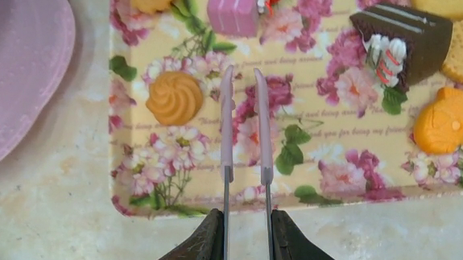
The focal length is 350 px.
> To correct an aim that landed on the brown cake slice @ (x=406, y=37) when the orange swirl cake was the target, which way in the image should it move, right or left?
Left.
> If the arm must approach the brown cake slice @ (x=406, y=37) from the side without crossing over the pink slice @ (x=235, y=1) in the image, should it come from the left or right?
Right.
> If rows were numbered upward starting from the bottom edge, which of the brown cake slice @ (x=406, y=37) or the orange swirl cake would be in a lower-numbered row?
The orange swirl cake.
